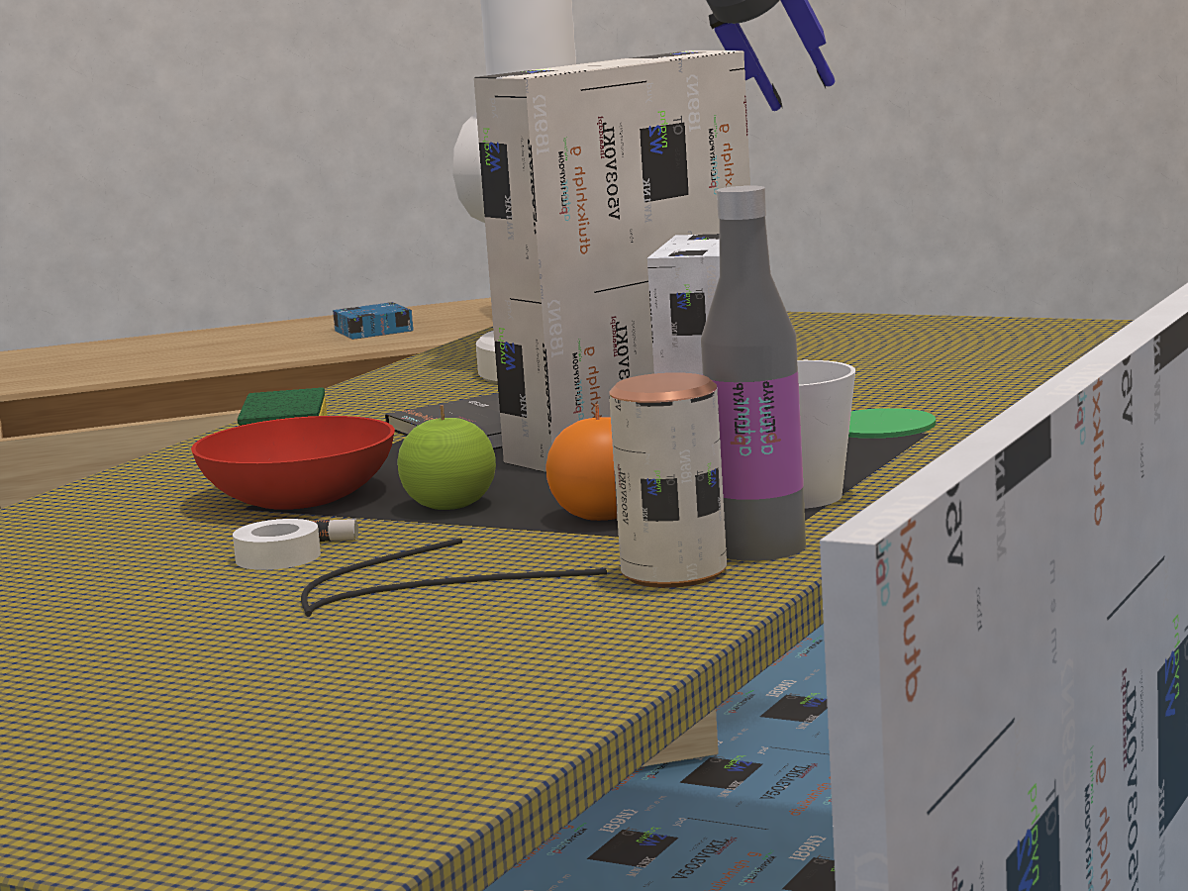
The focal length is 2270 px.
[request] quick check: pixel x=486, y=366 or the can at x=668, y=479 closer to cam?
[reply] The can at x=668, y=479.
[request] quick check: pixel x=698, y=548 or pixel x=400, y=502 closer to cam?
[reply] Pixel x=698, y=548.
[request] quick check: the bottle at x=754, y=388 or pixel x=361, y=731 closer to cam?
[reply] Pixel x=361, y=731.
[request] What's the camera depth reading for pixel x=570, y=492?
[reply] 1.52 m.
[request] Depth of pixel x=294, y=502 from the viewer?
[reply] 1.62 m.
